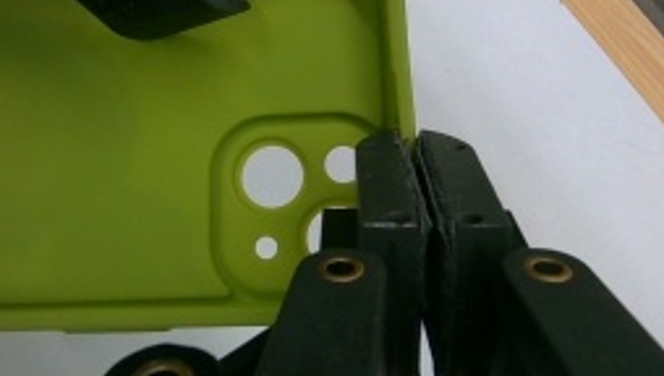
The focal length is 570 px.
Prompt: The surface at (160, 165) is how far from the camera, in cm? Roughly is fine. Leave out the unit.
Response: 10

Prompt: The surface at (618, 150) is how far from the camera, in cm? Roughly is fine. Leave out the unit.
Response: 32

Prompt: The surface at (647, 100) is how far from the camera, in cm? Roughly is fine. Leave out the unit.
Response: 38

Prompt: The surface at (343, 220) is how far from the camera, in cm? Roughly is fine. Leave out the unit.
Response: 8

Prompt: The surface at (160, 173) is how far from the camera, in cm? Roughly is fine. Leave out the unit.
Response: 10

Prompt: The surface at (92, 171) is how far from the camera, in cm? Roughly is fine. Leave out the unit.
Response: 10

